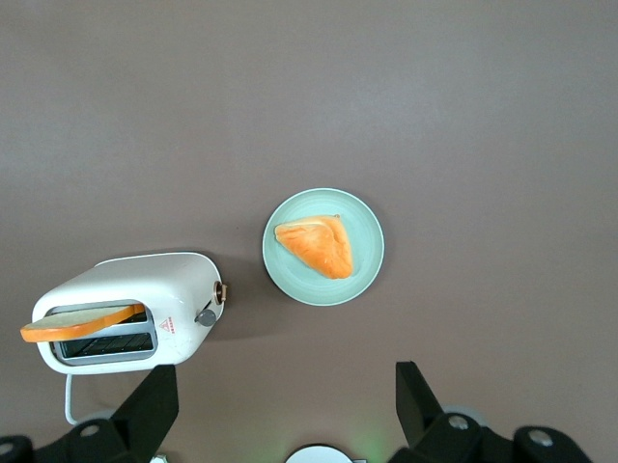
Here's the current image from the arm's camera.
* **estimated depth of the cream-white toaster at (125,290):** 19 inches
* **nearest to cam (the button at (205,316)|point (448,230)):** the button at (205,316)
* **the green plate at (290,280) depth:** 25 inches
